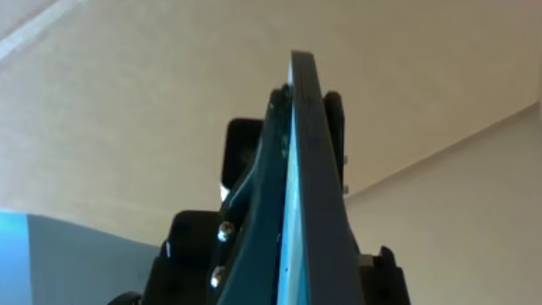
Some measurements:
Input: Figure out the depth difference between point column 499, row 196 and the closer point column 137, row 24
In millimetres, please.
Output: 402 mm
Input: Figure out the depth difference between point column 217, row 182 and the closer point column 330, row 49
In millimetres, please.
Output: 180 mm
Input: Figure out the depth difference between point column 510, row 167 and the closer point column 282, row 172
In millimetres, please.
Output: 732 mm
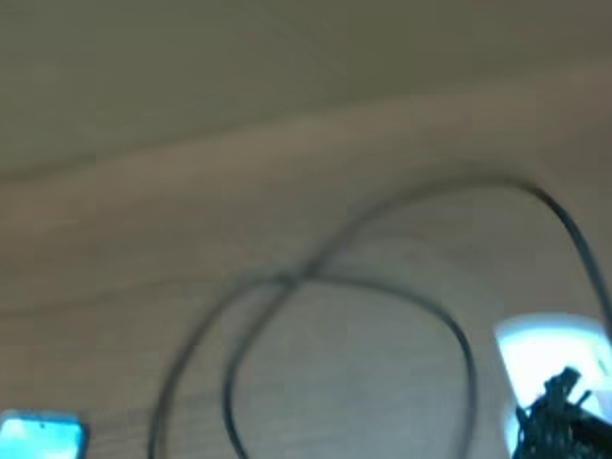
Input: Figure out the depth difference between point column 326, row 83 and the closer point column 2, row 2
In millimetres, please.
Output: 106 mm
